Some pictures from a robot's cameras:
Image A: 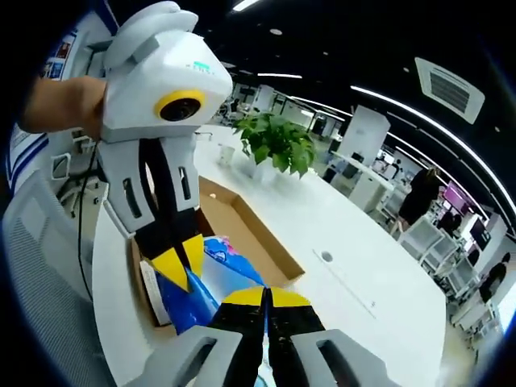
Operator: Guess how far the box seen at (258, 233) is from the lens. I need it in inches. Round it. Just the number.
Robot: 17
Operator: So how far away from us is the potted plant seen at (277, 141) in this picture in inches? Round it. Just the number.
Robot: 24
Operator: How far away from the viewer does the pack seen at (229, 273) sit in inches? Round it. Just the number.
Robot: 5
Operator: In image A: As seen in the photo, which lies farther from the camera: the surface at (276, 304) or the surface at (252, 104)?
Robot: surface at (252, 104)
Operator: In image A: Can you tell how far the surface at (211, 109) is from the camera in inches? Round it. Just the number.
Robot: 3
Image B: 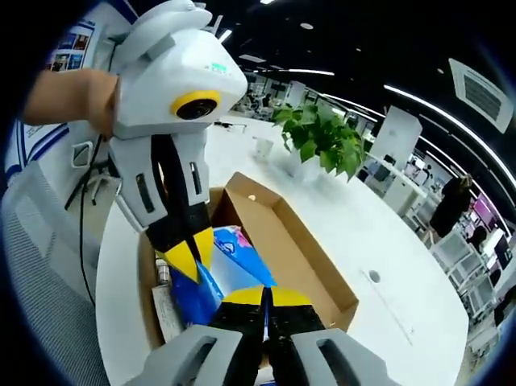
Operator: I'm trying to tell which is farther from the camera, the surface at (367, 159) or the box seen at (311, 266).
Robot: surface at (367, 159)
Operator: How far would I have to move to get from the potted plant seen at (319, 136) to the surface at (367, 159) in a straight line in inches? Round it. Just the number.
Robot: 164
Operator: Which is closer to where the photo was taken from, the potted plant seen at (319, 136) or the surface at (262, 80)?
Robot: potted plant seen at (319, 136)
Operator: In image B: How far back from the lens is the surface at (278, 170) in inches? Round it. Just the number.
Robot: 27
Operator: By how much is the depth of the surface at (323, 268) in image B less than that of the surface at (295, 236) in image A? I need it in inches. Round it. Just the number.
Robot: 8
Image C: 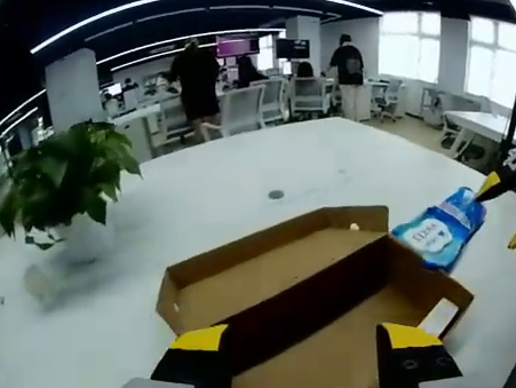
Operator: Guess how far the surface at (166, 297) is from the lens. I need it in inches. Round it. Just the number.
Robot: 10
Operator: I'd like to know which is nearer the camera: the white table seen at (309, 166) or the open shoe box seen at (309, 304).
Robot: open shoe box
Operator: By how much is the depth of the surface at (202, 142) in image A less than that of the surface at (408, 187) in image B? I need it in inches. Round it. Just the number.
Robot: 43
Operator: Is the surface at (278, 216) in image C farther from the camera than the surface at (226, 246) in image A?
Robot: yes
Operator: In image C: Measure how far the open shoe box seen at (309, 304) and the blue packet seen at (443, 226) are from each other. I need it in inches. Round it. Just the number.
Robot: 12
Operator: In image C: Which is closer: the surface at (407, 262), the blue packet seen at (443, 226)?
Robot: surface at (407, 262)
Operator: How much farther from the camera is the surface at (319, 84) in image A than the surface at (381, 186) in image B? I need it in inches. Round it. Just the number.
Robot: 22
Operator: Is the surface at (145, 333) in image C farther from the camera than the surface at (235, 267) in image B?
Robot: yes
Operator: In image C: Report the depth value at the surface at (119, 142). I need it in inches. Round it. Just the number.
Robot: 19
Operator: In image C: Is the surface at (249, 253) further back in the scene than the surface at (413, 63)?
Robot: no
